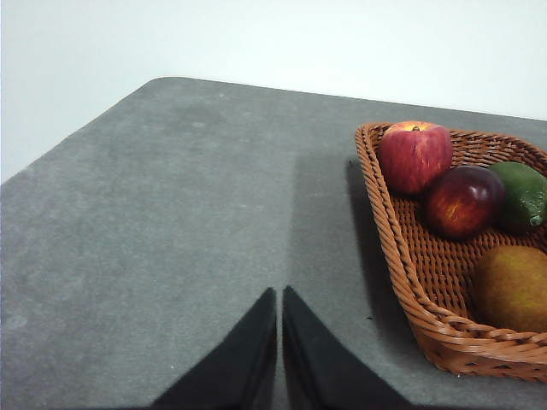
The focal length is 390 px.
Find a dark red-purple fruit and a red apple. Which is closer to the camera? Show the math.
Dark red-purple fruit: at (463, 201), depth ~ 31.2 cm
Red apple: at (416, 155), depth ~ 35.8 cm
Compare the depths: 31.2 < 35.8
Closer to the camera: dark red-purple fruit
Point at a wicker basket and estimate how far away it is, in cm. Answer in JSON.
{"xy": [402, 283], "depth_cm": 21.6}
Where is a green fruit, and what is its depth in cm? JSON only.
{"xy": [523, 195], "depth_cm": 33.2}
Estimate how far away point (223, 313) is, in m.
0.263
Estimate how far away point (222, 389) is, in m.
0.071
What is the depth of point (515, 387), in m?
0.236
